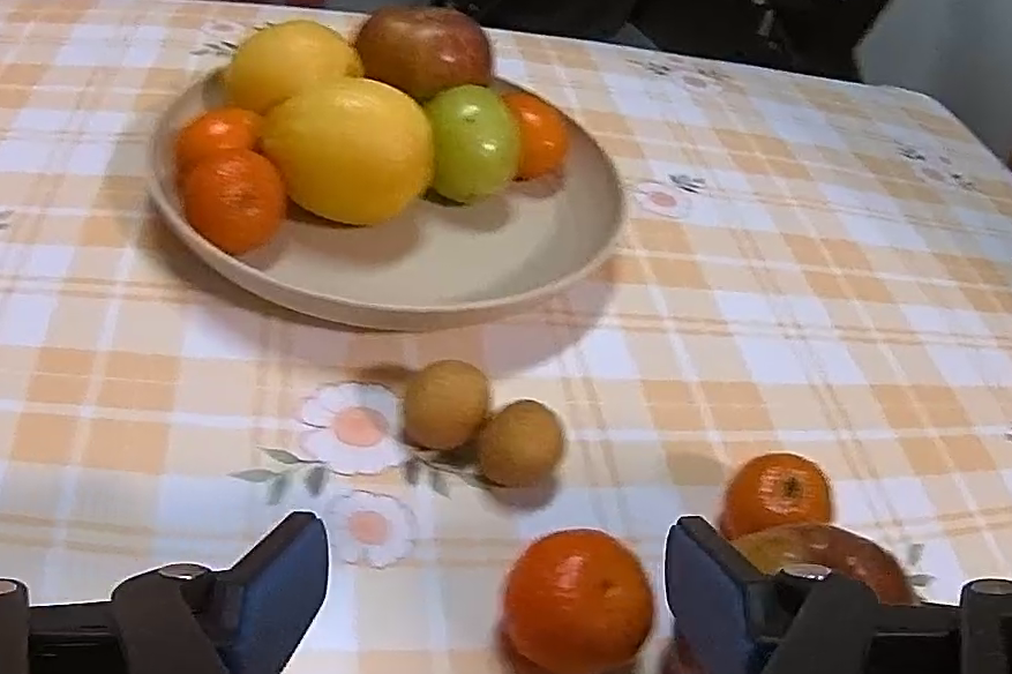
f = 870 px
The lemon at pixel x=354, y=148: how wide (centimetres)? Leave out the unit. 5.8
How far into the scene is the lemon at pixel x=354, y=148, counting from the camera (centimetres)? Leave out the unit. 30.5
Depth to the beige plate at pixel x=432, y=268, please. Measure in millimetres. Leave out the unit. 332
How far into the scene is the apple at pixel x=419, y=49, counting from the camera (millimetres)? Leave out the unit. 361
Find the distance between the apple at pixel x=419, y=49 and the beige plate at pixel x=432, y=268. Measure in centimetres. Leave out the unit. 10.3
